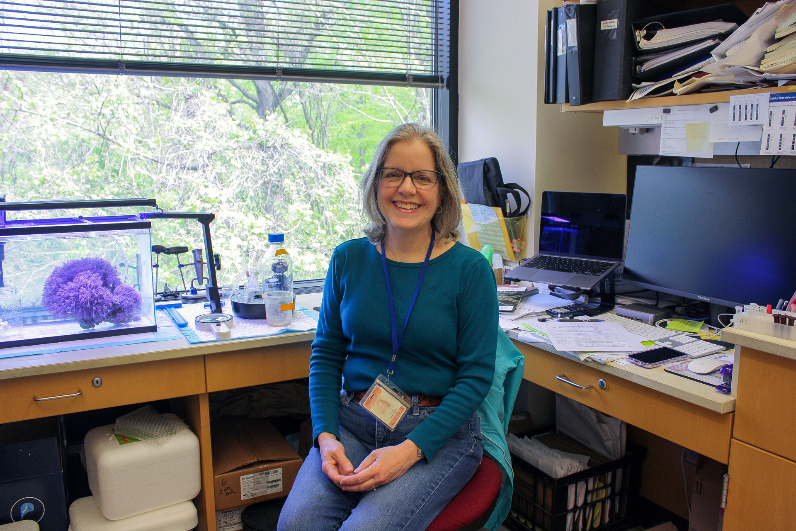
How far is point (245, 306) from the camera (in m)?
1.962
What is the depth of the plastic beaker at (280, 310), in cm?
189.4
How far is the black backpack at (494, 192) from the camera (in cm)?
235.4
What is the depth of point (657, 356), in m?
1.517
